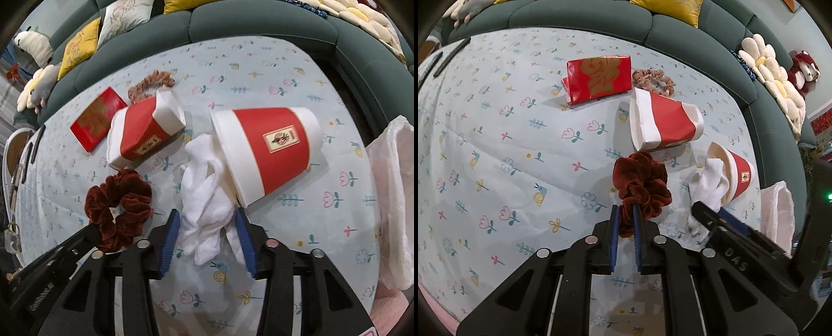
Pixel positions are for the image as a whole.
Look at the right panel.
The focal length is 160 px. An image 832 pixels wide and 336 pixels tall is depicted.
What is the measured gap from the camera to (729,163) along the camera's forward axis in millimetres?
169

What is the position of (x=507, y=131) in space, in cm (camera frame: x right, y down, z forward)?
(-13.7, -4.2, 14.4)

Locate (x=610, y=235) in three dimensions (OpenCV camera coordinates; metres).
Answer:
(-0.008, 0.036, 0.080)

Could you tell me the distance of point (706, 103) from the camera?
26.6 centimetres

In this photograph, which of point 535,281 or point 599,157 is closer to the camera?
point 535,281

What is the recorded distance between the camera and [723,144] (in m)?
0.240

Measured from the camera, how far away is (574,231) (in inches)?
5.39

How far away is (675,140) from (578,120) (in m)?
0.113

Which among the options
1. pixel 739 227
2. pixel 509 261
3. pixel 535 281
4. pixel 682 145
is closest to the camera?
pixel 535 281

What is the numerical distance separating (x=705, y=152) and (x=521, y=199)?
24.4cm

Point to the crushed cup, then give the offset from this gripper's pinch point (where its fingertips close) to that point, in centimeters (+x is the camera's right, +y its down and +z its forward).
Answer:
[664, 122], offset (4.3, -8.6, 3.9)

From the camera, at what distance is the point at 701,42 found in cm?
54.5

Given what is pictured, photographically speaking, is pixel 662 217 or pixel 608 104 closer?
pixel 662 217

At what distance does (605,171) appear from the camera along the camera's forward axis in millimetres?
165

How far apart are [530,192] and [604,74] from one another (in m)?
0.159

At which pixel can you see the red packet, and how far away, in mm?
(599, 75), 170 mm

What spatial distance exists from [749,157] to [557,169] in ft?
1.139

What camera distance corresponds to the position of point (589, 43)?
0.235 m

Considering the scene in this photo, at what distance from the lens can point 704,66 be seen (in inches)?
22.27

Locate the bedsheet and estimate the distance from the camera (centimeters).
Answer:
(495, 145), 13.5 centimeters
